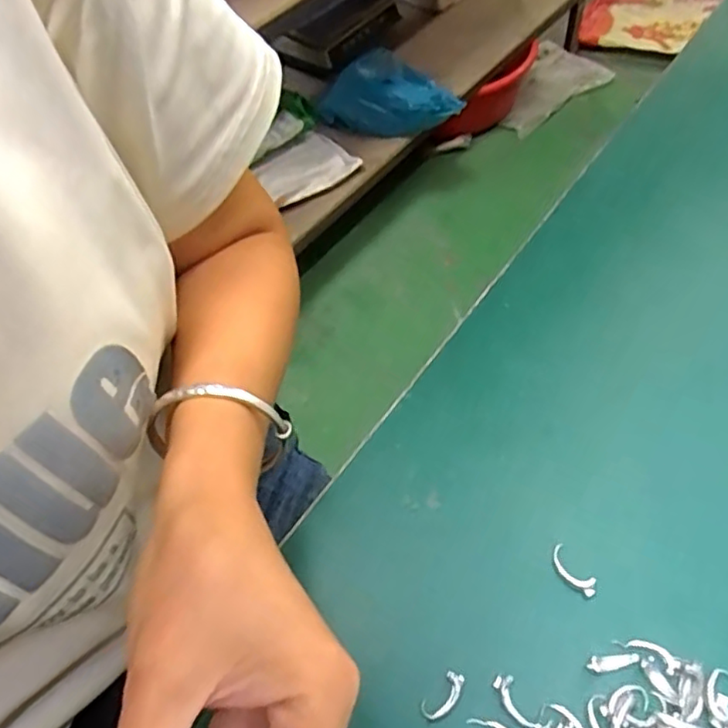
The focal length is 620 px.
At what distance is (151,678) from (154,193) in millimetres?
189

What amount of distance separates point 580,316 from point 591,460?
0.094 m

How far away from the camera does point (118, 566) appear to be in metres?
0.254

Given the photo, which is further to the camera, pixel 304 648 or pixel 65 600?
pixel 65 600

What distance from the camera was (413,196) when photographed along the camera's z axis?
1.544m

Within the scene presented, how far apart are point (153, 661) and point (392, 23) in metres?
1.704

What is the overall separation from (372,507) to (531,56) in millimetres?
1663

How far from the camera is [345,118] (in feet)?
4.332

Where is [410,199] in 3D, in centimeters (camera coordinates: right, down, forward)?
(11.6, -41.0, 153.9)

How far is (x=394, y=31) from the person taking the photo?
160.8cm

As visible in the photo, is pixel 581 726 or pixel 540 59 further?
pixel 540 59

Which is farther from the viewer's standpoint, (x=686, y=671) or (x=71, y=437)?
(x=686, y=671)

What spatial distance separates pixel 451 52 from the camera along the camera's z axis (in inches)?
61.18

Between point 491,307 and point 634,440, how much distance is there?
11.1 cm

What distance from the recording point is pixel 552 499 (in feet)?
1.001

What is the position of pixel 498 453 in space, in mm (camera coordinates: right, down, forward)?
(70, 46, 323)

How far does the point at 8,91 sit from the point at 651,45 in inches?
76.53

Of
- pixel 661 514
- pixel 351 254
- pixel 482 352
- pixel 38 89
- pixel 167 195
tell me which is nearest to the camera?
pixel 38 89

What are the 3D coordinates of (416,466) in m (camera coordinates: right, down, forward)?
(0.027, 0.053, 0.319)

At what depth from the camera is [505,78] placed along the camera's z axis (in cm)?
158.2

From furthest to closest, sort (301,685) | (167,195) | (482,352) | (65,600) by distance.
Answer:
(482,352) → (167,195) → (65,600) → (301,685)

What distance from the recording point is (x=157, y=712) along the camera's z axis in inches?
6.45

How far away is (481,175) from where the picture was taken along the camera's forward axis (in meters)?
1.569
